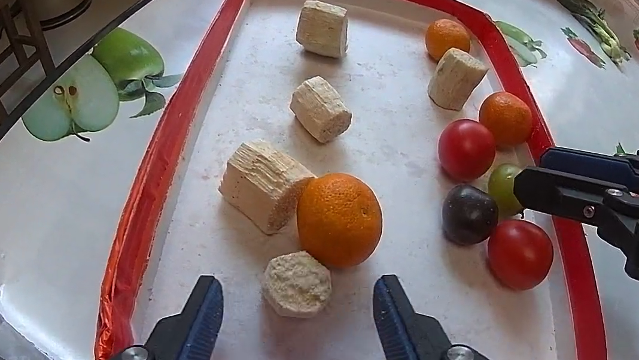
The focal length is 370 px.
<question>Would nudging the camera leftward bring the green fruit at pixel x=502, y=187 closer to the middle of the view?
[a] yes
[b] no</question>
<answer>b</answer>
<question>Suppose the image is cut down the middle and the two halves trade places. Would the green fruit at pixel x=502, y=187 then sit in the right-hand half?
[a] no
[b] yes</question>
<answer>a</answer>
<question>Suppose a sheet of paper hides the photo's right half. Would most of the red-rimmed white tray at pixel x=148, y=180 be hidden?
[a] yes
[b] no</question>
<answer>b</answer>
